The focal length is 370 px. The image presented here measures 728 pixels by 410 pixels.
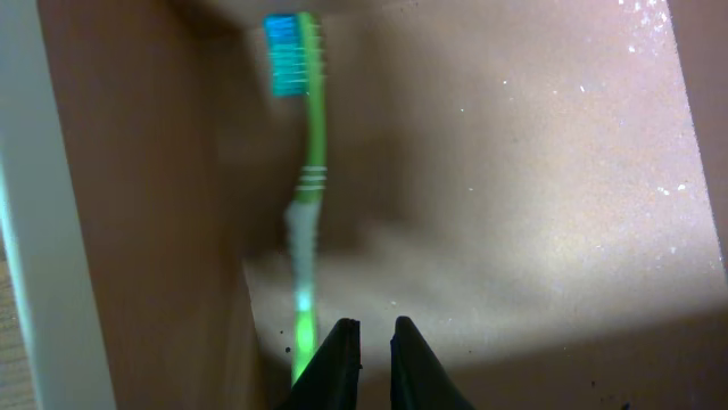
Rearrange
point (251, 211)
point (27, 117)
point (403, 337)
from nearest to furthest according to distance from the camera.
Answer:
point (27, 117) → point (403, 337) → point (251, 211)

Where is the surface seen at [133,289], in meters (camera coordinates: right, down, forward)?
(-0.043, 0.016, 0.068)

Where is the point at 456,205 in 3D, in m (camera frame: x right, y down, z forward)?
(0.034, 0.000, 0.141)

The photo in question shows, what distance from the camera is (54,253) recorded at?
5.5cm

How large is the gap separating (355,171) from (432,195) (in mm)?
31

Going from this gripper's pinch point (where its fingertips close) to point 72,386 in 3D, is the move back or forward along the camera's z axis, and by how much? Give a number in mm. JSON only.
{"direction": "back", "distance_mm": 41}

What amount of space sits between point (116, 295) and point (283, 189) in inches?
3.12

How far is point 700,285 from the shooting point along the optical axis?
0.474ft

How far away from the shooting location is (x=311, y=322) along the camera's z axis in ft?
0.454

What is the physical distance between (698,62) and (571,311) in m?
0.105

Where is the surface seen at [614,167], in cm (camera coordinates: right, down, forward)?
(9.8, -1.5, 14.4)

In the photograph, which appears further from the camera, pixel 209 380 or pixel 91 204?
pixel 209 380

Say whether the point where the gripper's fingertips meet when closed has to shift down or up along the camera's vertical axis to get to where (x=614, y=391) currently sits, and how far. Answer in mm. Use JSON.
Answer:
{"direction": "down", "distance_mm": 39}

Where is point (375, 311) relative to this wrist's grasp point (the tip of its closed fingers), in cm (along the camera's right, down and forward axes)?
(0.4, 0.6, 4.5)

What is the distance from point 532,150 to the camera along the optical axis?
0.143 m

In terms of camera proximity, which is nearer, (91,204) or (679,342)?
(91,204)

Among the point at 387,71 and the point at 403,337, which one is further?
the point at 387,71

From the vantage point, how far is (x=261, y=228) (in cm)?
13.8

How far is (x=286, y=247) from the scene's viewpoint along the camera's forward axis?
13.8 cm

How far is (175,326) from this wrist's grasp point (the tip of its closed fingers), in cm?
4.4

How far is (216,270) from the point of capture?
0.368 ft

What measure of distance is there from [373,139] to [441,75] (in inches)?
1.42

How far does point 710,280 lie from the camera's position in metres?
0.145

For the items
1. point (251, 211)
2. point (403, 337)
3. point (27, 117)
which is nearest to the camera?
point (27, 117)

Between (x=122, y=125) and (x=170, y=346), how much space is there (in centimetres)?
4.7

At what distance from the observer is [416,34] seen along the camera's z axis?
141 mm

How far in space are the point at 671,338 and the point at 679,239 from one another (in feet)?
0.128
